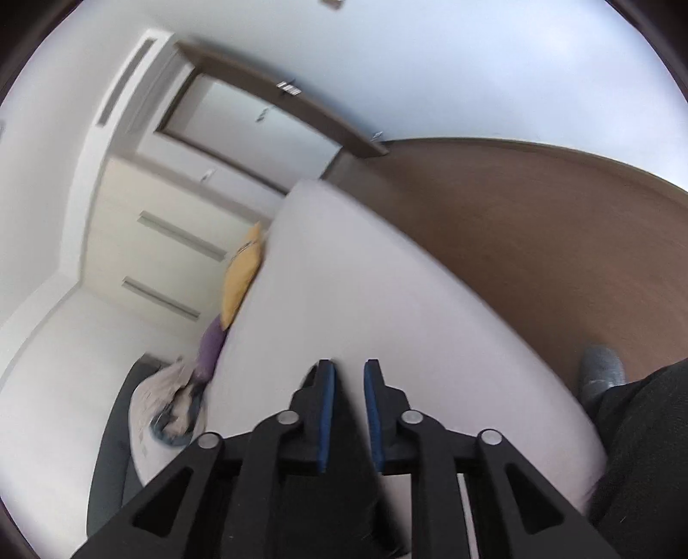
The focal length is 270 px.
(1) How far is the spot at <306, 462> to the spot at <430, 484> in inches? Tell me briefly.
Solution: About 1.4 inches apart.
(2) How much farther into the scene does the spot at <169, 416> lie than the spot at <430, 484> in inches? Tell me briefly.
Solution: Just about 33.7 inches.
(3) What's the distance from my viewpoint to the spot at <306, 462> in inches? Tell me briefly.
Solution: 2.6 inches, roughly.
(4) Compute the depth of the spot at <234, 305> in camera coordinates. Answer in inches. Tell me briefly.
Solution: The camera is 45.9 inches from the spot at <234, 305>.
(5) Not the pixel distance, the real one: how far is the spot at <169, 416> from the spot at <234, 305> in inches? Tell me briefly.
Solution: About 24.1 inches, straight-line.
(6) If I drew a straight line from the spot at <231, 456> to the spot at <194, 424>, how long would it be in inches? Tell me briefly.
Solution: Just about 47.2 inches.
(7) Can you tell if the spot at <194, 424> is more than 21 inches away from the camera?
Solution: Yes
